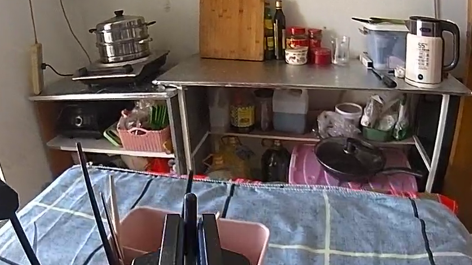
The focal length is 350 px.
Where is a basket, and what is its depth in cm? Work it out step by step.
Position in the image: (139, 140)
Edges: (120, 141), (171, 139)
Size in the image = √((171 − 120)² + (141 − 139)²) = 51 px
Actual size ≈ 22.2 cm
Depth = focal length × actual size ÷ size in the image = 350 × 22.2 ÷ 51 = 152.4 cm
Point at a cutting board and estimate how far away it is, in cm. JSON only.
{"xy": [231, 0], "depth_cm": 148.2}
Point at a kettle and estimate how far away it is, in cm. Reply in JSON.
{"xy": [425, 45], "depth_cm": 93.1}
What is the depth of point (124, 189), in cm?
65.5
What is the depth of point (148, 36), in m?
1.50
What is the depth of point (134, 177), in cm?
68.8
